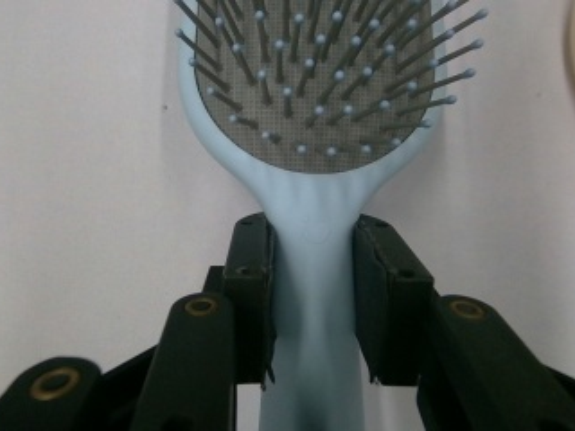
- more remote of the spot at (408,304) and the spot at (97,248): the spot at (97,248)
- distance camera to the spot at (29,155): 12.3 cm
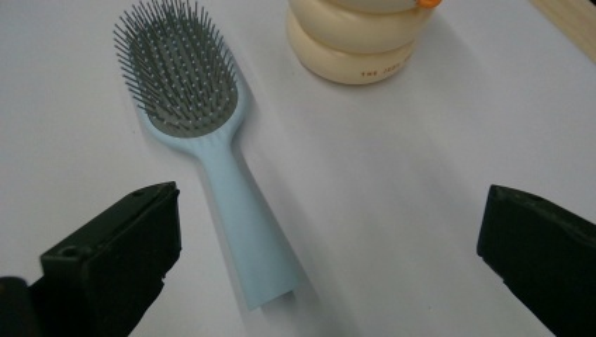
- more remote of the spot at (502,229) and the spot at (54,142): the spot at (54,142)
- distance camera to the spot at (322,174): 21.0 cm
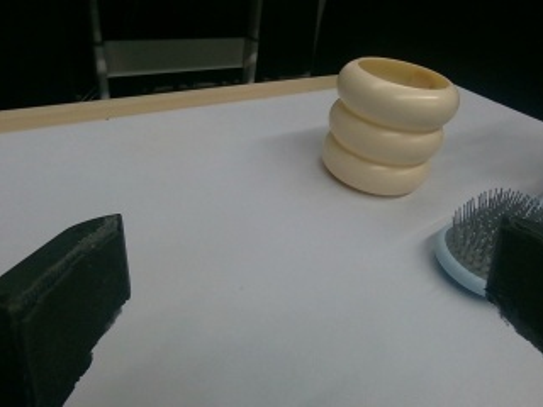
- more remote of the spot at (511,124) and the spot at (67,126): the spot at (511,124)
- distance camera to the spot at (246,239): 26.6 cm
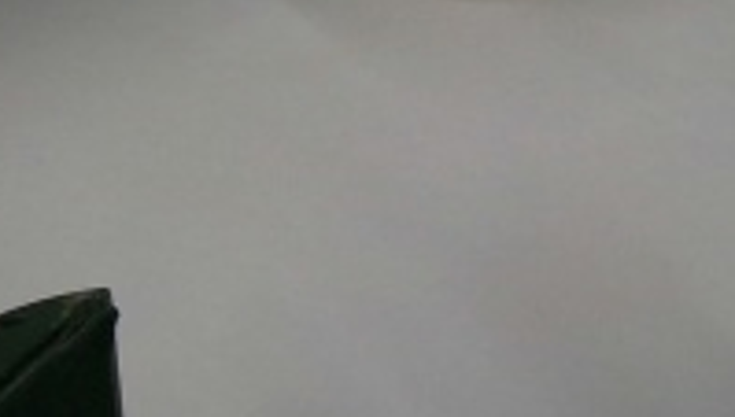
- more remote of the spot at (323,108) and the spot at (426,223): the spot at (323,108)
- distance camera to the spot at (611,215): 21.0 cm
